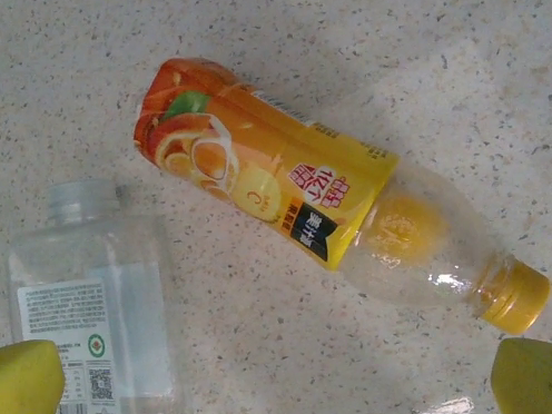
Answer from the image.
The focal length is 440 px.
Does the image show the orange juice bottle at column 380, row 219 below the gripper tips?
No
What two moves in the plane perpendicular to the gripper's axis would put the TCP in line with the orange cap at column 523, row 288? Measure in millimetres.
102 mm right; 38 mm down
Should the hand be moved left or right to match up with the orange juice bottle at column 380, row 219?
Right
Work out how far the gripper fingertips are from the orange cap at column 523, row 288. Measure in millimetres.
132 mm
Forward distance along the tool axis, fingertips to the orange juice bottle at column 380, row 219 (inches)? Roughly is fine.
4 in
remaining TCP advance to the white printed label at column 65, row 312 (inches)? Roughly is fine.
5 in
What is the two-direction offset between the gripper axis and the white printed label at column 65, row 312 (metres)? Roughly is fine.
0.11 m left; 0.09 m down
